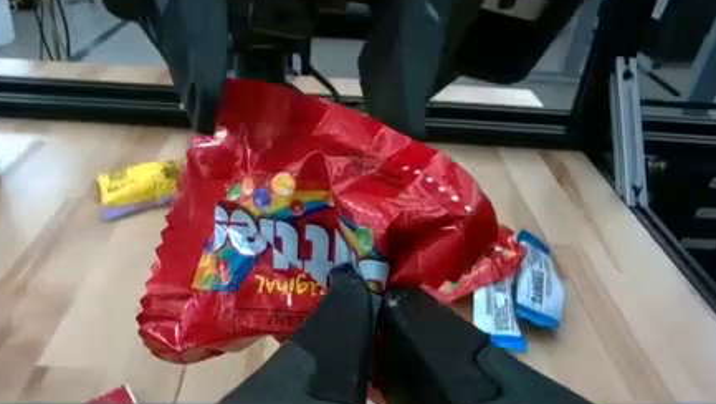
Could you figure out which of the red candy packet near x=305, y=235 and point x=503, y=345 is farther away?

point x=503, y=345

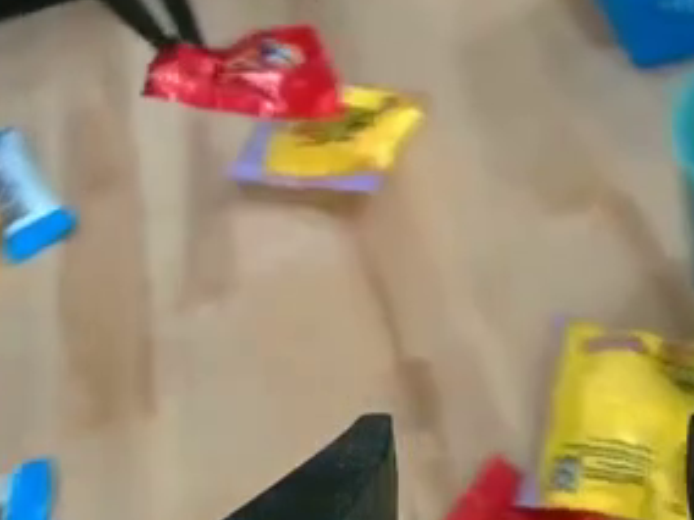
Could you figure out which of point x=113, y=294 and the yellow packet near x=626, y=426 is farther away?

point x=113, y=294

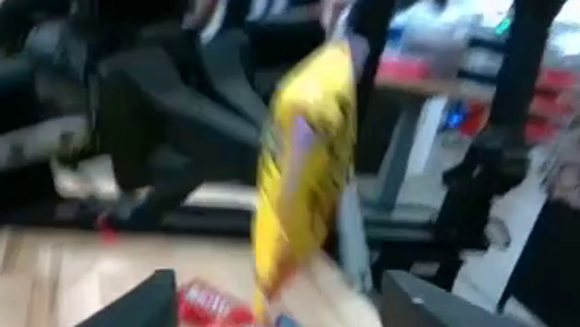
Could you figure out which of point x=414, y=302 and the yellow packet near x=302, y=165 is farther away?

yellow packet near x=302, y=165

